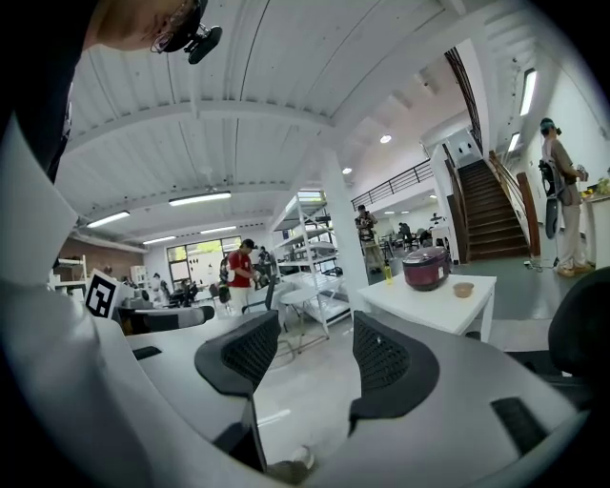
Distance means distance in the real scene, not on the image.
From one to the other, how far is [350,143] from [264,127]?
6.691 metres

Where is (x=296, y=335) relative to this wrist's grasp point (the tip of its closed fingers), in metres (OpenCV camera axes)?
(-0.228, 1.314, 1.773)

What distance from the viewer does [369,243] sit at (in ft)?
10.165

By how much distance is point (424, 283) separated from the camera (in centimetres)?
69.3

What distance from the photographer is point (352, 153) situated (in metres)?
7.254

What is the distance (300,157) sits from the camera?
2.451 metres

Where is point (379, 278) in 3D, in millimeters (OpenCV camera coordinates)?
(1439, 782, 2888)

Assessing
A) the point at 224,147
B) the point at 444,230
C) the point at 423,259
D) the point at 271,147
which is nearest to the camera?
the point at 423,259

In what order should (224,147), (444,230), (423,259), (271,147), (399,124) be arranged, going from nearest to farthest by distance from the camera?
(423,259)
(224,147)
(271,147)
(444,230)
(399,124)

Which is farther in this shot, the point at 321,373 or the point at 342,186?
the point at 342,186

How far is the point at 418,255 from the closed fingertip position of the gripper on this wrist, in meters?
0.929

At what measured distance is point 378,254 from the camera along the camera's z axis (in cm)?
309.0

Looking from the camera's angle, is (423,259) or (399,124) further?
(399,124)

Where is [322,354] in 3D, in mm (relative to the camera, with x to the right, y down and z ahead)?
(109, 1268, 1392)

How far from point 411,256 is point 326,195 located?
60.25 inches

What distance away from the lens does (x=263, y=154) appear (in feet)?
6.958

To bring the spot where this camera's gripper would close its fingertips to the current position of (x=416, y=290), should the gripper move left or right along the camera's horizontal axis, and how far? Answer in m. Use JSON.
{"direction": "right", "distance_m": 0.682}

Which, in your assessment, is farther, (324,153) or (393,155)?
(393,155)

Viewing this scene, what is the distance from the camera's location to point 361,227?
3.219 metres

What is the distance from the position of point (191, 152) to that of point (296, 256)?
2.512 m

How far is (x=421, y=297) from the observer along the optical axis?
2.238ft

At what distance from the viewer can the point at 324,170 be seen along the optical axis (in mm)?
1980

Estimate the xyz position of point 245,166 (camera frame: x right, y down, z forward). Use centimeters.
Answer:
(-121.2, -137.0, 226.7)

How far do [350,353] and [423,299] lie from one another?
43.93 inches

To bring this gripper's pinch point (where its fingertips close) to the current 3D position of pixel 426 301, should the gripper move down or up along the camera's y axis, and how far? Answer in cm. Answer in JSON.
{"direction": "down", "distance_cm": 26.5}

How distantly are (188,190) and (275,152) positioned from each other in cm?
198.6

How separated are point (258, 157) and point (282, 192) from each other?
1.214 metres
